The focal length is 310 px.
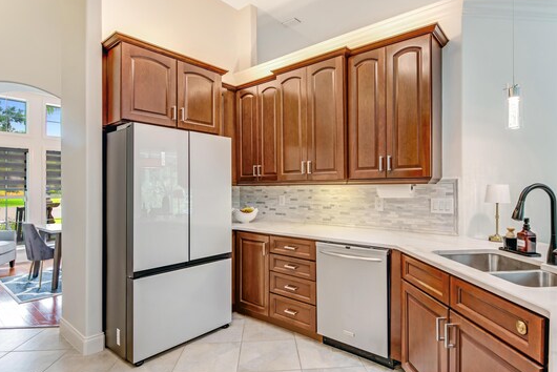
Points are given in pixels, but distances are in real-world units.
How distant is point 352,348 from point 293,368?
0.49m

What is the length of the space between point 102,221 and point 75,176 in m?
0.45

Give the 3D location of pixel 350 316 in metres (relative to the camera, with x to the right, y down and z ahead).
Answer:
(0.55, 1.00, 2.29)

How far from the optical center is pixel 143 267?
228cm

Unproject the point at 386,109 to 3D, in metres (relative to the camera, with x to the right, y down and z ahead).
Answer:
(0.86, -0.60, 2.46)

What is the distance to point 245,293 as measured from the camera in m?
3.08

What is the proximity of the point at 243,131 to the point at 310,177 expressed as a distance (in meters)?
1.10

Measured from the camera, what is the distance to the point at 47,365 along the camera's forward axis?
2300 millimetres

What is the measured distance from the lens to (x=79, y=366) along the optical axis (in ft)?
7.46

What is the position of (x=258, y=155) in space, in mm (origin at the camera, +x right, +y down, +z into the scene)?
(-218, -333, 3406)

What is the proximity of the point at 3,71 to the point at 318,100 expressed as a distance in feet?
9.46

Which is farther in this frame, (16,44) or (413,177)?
(16,44)

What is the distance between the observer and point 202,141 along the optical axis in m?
2.69

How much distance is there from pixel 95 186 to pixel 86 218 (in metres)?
0.25

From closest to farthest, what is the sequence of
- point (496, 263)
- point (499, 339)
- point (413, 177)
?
1. point (499, 339)
2. point (496, 263)
3. point (413, 177)

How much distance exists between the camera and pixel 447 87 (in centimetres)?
245

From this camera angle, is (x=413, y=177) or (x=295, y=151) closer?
(x=413, y=177)

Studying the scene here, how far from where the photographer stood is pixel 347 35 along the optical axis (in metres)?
2.82

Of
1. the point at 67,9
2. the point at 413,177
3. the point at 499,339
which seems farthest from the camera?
the point at 67,9

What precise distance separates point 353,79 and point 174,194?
1764mm

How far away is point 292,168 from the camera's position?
3063 millimetres

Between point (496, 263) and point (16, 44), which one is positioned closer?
point (496, 263)

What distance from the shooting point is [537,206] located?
7.72ft
